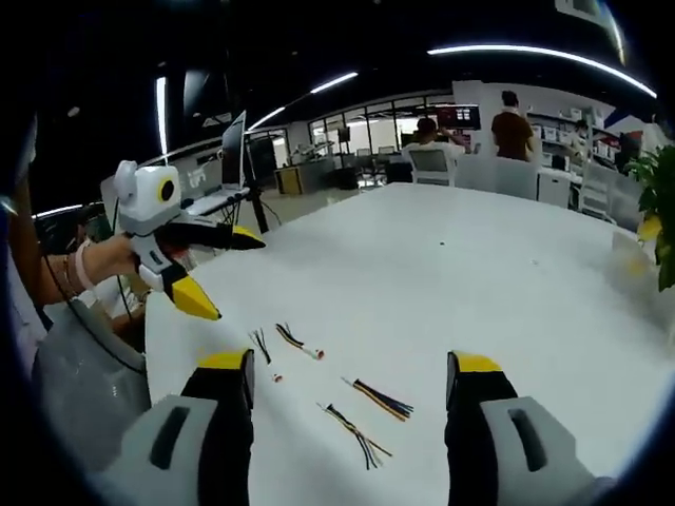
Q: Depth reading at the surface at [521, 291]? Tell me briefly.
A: About 10.7 in from the camera.
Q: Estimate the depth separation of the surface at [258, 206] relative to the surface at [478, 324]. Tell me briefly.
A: Something like 22.0 in.
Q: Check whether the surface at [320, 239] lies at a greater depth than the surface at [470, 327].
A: yes
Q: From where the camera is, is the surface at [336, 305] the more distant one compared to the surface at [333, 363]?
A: yes
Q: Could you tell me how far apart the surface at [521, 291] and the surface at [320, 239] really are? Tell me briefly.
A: About 18.4 in.
